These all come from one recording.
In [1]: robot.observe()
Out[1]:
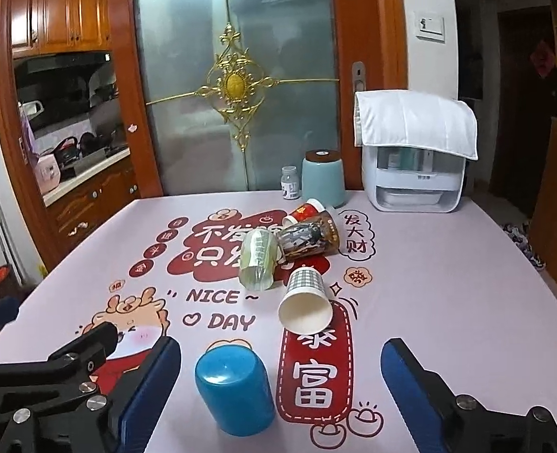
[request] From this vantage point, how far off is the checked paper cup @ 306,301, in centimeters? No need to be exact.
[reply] Approx. 38cm
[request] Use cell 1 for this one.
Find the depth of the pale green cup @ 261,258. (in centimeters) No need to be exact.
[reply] Approx. 48cm
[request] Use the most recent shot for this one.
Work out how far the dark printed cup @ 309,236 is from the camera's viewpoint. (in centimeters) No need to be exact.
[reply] Approx. 52cm
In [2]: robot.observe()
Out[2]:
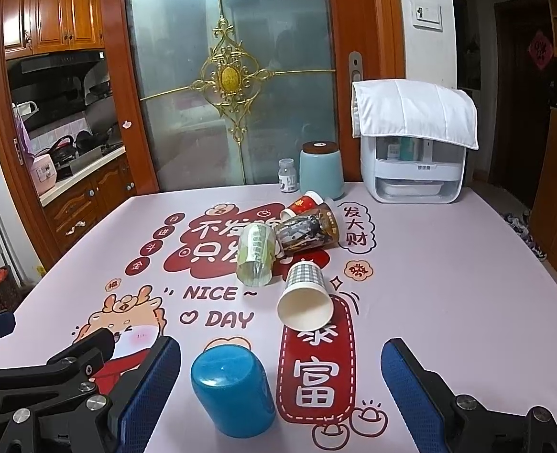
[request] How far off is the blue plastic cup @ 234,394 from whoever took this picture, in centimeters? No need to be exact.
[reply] Approx. 21cm
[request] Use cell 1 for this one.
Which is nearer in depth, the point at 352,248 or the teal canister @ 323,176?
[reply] The point at 352,248
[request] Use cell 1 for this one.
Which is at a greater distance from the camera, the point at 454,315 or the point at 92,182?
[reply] The point at 92,182
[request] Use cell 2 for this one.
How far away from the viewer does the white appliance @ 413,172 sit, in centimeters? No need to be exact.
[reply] Approx. 63cm
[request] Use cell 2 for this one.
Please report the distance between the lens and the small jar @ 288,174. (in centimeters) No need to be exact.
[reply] Approx. 78cm
